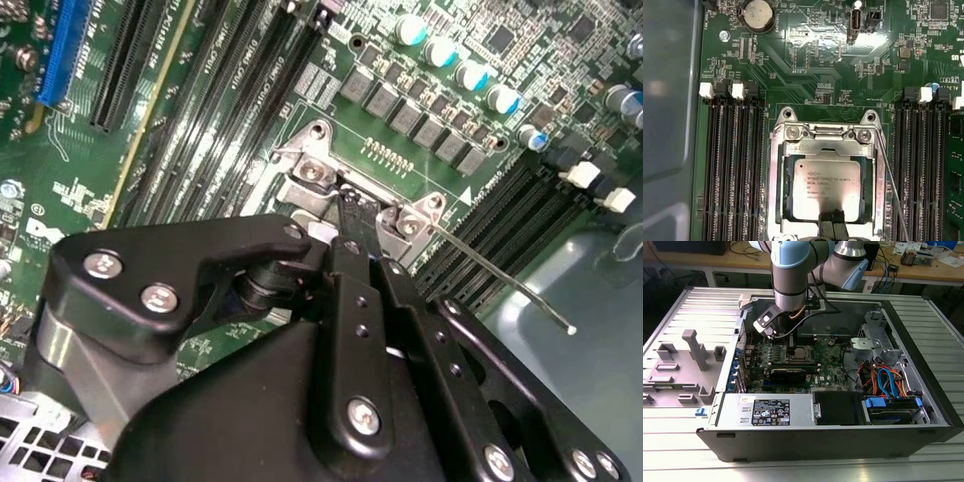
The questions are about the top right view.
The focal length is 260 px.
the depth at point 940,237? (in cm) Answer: 15.9 centimetres or so.
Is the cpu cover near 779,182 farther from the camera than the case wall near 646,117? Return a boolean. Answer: True
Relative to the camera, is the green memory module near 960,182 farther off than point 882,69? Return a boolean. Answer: False
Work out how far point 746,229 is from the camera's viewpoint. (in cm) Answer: Its depth is about 17.0 centimetres.
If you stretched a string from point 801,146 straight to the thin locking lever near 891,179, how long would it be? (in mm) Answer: 63 millimetres or so.
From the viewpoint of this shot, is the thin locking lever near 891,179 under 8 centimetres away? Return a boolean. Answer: False
